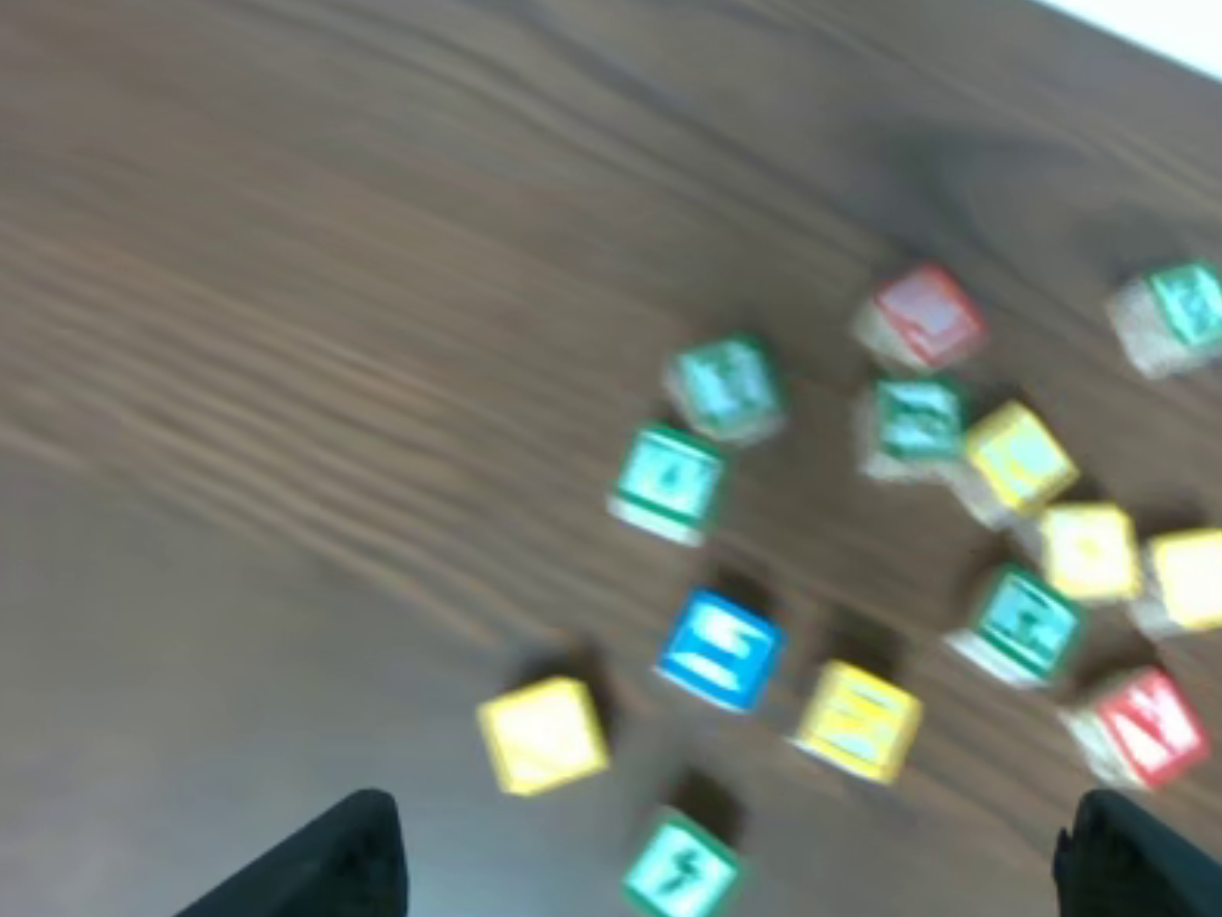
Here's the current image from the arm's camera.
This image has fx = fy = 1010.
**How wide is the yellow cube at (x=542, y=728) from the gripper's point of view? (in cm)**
3

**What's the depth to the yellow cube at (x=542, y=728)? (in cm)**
32

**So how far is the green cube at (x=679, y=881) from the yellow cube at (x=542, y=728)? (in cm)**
6

